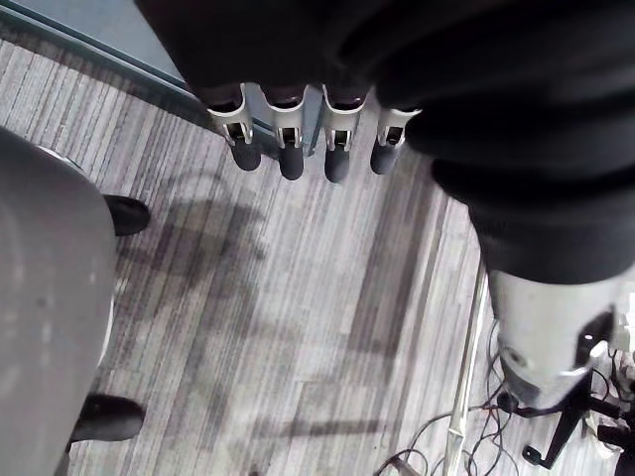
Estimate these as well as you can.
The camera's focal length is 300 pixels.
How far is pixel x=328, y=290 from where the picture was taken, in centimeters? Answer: That's 69 cm.
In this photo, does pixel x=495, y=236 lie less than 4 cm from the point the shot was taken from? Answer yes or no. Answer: no
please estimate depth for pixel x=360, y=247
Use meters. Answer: 0.73 m.
